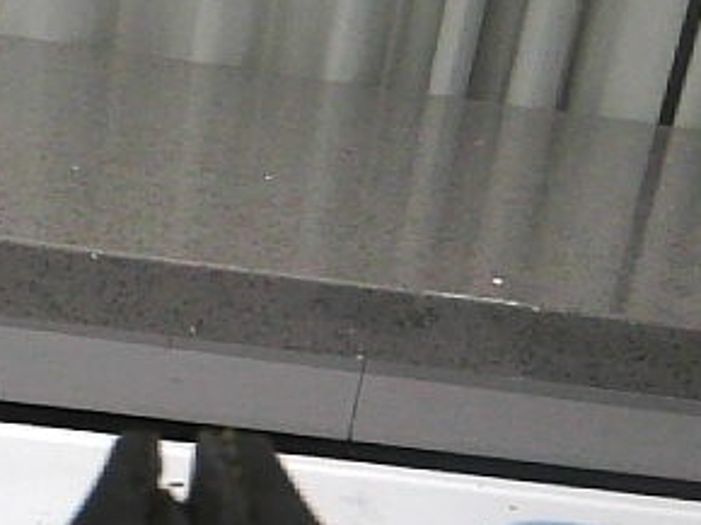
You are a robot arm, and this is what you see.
How far from the camera would you say the spot at (x=257, y=30) is?
Answer:
120.8 centimeters.
The spot at (x=6, y=269) is how far from the camera?
Answer:
56.0 centimeters.
Need the farther of the spot at (x=114, y=32) and the spot at (x=76, y=337) from the camera.
Answer:
The spot at (x=114, y=32).
depth from camera for the spot at (x=436, y=492)
Answer:
60.1 centimeters.
